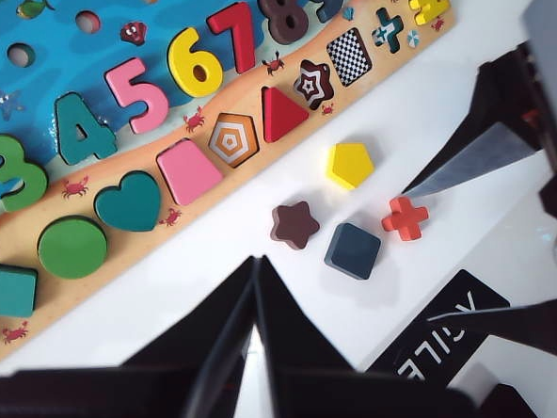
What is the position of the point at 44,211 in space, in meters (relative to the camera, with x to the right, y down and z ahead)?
(-0.105, 0.001, 0.194)

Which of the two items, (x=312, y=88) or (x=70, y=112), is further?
(x=312, y=88)

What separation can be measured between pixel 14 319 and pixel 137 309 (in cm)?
5.3

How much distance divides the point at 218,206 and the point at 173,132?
47mm

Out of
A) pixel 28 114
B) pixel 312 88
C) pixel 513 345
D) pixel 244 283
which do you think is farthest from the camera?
pixel 513 345

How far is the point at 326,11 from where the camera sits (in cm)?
25.2

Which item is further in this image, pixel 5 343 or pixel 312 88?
pixel 312 88

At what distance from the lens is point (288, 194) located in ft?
0.84

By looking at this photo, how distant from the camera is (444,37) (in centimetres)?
31.1

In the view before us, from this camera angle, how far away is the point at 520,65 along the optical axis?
0.596 feet

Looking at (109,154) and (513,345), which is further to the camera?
(513,345)

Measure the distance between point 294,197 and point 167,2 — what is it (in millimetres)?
124

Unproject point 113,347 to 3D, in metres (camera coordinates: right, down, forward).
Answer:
(-0.082, 0.069, 0.215)

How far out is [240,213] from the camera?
0.796ft

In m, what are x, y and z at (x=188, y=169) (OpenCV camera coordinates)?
(-0.046, -0.020, 0.220)

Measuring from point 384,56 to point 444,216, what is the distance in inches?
4.76

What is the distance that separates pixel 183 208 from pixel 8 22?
0.363 feet

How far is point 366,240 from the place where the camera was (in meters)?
0.27

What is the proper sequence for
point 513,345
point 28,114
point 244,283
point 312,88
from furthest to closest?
point 513,345 → point 312,88 → point 28,114 → point 244,283

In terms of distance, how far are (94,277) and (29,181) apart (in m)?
0.05

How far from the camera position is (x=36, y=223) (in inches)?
7.58

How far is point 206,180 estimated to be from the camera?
0.23 meters

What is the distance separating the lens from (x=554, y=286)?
0.36 m
